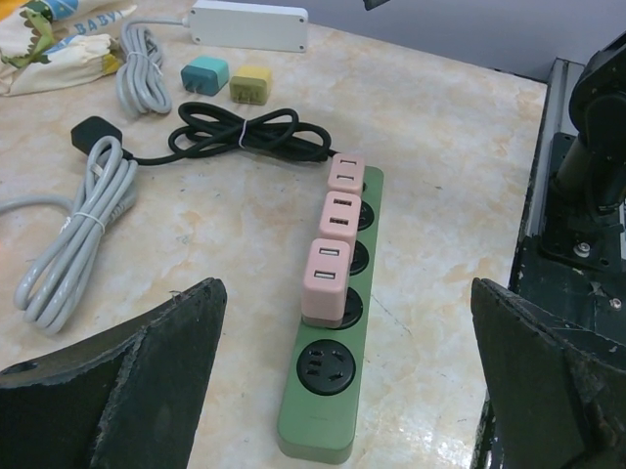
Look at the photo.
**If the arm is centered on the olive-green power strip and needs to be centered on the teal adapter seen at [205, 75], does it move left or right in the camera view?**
Left.

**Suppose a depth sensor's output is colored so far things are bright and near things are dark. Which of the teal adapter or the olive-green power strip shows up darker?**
The olive-green power strip.

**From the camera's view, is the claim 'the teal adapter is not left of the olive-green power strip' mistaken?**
Yes.

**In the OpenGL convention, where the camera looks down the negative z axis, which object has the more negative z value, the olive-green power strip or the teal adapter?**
The teal adapter.

